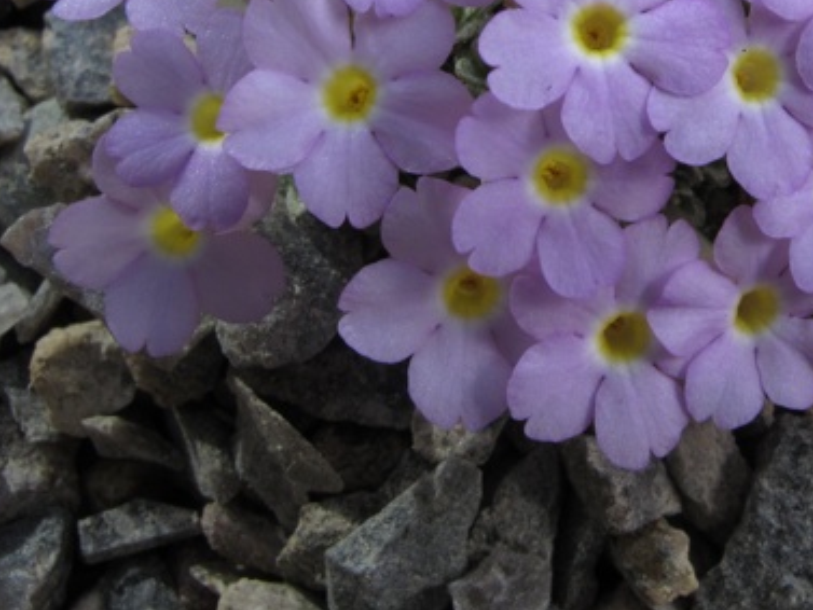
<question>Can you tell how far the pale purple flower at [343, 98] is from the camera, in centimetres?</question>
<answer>Approximately 19.2 cm.</answer>
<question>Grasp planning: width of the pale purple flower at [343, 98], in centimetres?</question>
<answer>Approximately 1.9 cm.</answer>
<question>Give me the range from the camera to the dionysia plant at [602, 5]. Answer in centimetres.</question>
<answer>Approximately 19.0 cm.</answer>
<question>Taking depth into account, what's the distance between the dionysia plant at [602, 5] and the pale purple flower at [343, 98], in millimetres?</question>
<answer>Approximately 23 mm.</answer>
